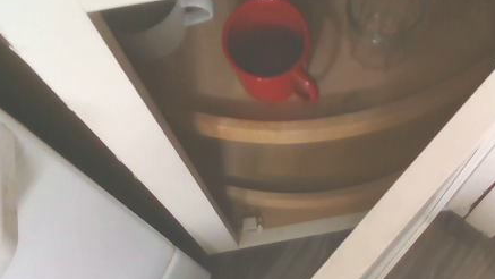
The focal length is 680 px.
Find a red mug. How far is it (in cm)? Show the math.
Location: (265, 35)
Edges: (227, 57), (311, 45)
Apparent size = sqrt((311 - 227)^2 + (57 - 45)^2) = 85 px
Physical size ≈ 9.1 cm
Depth = focal length * physical size / apparent size = 680 * 9.1 / 85 = 72.8 cm
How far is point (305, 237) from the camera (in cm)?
117.5
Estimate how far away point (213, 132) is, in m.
0.76
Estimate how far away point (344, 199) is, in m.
1.05
